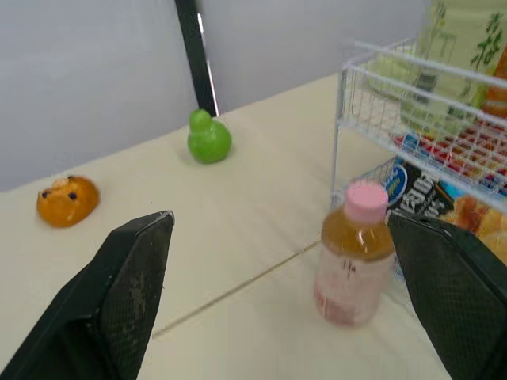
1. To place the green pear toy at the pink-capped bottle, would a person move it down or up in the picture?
down
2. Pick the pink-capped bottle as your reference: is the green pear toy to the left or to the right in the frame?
left
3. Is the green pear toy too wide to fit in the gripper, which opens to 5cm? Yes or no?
yes
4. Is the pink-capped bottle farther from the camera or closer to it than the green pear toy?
closer
